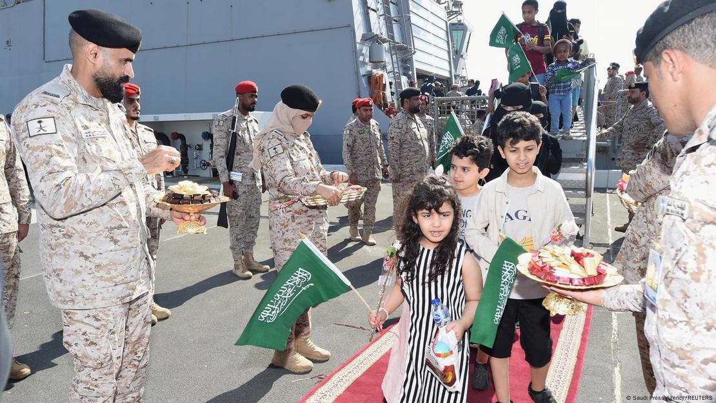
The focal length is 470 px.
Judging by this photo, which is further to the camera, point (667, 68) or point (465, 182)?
point (465, 182)

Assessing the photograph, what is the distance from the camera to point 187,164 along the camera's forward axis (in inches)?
574

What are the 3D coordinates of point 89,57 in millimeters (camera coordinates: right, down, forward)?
(-1284, -688, 2230)

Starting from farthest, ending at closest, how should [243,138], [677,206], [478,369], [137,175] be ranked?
[243,138], [478,369], [137,175], [677,206]

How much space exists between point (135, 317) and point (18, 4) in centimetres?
2277

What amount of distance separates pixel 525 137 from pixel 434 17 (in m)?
19.5

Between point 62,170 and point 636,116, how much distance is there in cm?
799

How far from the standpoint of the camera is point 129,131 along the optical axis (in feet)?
8.75

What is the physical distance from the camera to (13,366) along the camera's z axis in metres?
3.59

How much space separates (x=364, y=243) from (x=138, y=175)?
5531mm

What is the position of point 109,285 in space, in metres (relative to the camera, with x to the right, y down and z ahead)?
(-1.19, 0.40, 2.23)

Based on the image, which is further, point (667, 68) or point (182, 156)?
point (182, 156)

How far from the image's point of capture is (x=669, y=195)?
1.15 m

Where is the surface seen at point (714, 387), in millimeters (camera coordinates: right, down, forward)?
(829, 433, 1082)

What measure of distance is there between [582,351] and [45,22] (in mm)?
22297

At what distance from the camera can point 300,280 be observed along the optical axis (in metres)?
2.67

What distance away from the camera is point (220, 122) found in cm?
573

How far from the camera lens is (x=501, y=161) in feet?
14.5

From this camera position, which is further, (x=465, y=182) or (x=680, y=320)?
(x=465, y=182)

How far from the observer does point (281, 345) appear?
277cm

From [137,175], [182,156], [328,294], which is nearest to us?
[137,175]

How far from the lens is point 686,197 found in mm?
1071

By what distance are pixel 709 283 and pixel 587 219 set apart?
4.96m
